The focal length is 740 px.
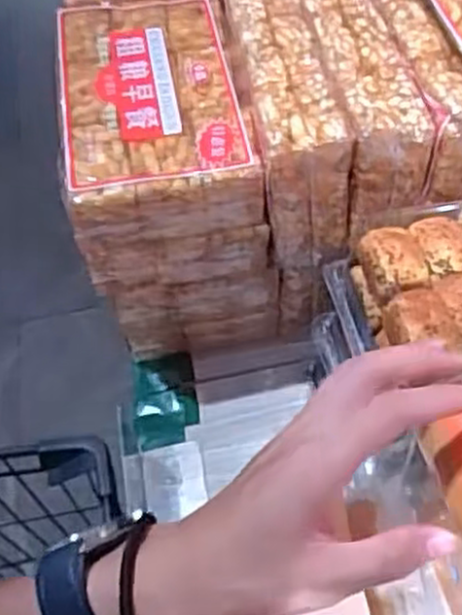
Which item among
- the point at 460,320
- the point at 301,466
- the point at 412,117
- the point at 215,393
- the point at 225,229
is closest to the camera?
the point at 301,466

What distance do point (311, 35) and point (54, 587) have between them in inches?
16.63

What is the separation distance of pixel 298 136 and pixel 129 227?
0.458 feet

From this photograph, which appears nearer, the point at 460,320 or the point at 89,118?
the point at 460,320

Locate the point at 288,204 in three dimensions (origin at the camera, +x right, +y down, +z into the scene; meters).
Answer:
(0.043, -0.078, 0.554)

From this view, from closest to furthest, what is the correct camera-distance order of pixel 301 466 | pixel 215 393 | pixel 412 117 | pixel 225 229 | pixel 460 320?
1. pixel 301 466
2. pixel 460 320
3. pixel 412 117
4. pixel 225 229
5. pixel 215 393

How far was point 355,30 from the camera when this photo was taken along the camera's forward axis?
22.52 inches

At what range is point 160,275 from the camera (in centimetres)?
60.8

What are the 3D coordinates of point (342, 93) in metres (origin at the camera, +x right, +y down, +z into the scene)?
(0.082, -0.159, 0.530)

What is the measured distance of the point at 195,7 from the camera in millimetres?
642

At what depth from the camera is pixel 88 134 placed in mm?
548

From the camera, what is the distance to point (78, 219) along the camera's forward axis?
0.533 m

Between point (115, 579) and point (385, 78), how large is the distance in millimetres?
385

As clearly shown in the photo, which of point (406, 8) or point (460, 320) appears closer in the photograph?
point (460, 320)

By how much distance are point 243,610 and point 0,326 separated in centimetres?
172.4

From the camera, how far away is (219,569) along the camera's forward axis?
0.355 metres

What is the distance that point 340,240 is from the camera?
60.5 centimetres

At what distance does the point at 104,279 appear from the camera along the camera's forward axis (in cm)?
59.9

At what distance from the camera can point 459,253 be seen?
498 mm

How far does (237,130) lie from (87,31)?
0.576ft

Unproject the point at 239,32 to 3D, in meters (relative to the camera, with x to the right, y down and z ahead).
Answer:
(0.006, -0.224, 0.585)

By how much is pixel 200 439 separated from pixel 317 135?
303mm

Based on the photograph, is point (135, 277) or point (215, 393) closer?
point (135, 277)
